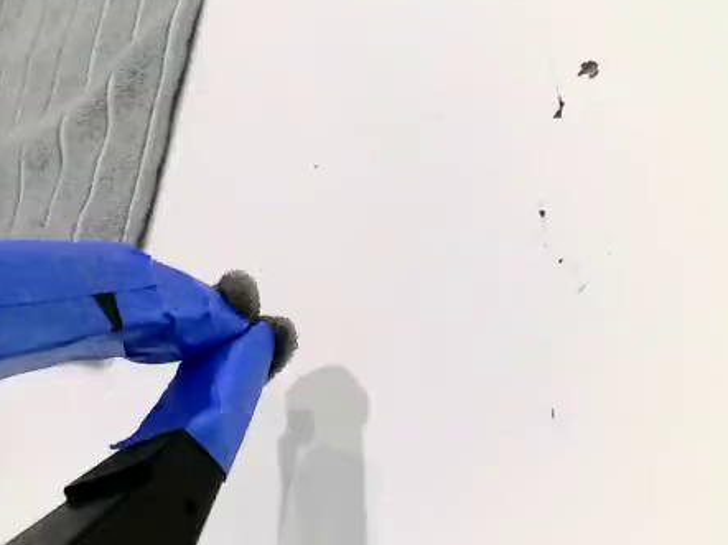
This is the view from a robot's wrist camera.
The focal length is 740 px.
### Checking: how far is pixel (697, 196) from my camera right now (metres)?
Somewhere near 0.130 m.

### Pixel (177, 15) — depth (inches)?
It's roughly 10.1 in from the lens.

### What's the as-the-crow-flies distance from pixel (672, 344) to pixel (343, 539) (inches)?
I get 2.9 in.

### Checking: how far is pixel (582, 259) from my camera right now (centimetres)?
Somewhere near 13.9 cm.

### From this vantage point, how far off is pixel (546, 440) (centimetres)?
13.3 cm from the camera.

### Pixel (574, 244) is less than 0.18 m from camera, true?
yes

